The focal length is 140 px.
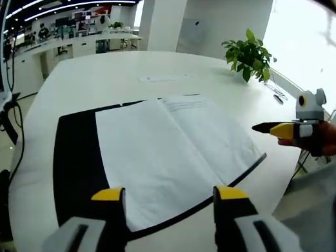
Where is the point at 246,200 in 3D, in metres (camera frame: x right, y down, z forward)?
(0.057, 0.055, 0.076)

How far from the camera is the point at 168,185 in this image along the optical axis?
211 millimetres

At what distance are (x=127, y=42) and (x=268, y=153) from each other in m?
5.467

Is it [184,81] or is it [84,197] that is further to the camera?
[184,81]

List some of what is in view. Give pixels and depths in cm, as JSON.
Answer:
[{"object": "potted plant", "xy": [249, 56], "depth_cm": 68.3}, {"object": "pages", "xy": [155, 146], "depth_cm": 27.1}]

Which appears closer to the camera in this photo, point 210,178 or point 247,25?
point 210,178

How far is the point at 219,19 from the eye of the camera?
2.081 meters

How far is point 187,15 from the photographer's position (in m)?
2.661

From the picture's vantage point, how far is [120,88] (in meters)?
0.438

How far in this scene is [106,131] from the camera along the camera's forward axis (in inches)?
11.00

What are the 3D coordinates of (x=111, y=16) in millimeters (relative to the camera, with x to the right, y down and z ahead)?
(-2879, -5499, 4747)

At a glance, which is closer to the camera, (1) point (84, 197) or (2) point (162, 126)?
(1) point (84, 197)

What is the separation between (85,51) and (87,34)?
6.619ft

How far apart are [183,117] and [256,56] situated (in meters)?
0.767

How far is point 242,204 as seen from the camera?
73 millimetres

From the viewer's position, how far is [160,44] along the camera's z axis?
254.5 centimetres

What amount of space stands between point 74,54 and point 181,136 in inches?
90.08

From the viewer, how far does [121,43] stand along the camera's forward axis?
4089 millimetres
